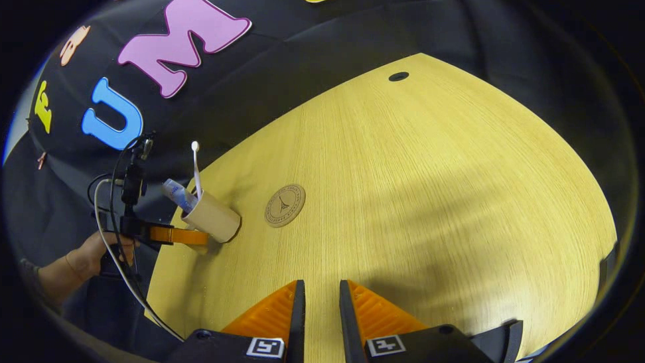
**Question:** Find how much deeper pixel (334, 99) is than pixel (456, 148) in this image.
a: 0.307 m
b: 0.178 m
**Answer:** a

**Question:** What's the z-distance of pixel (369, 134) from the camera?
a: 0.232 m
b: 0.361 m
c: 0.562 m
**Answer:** b

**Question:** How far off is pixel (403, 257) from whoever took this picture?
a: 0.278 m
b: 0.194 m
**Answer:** b

